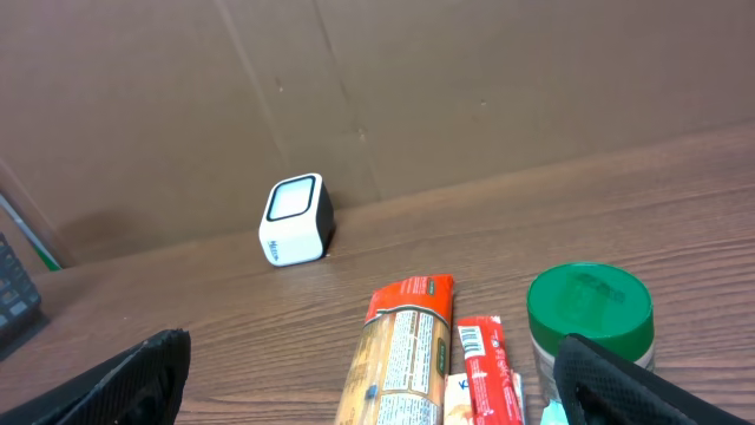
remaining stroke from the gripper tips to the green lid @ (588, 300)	10.9 cm
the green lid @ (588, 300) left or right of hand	right
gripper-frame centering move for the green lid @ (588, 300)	12.4 cm to the right; 6.8 cm down
